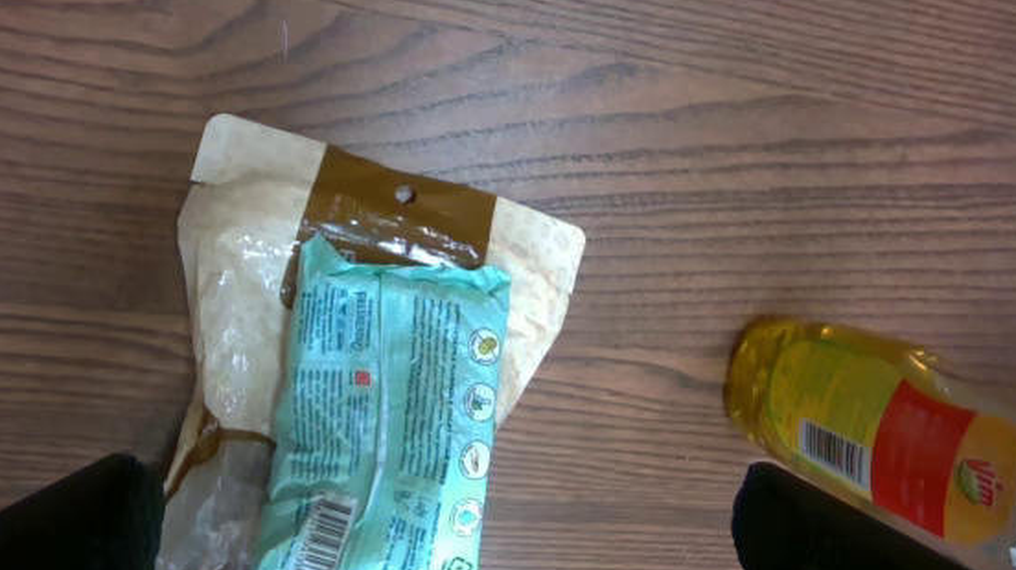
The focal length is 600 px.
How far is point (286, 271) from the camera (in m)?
0.211
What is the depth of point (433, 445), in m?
0.199
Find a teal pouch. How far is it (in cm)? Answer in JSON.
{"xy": [394, 342], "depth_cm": 20.0}
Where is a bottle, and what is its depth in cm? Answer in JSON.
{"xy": [845, 399], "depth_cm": 21.5}
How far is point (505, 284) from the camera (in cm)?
22.5
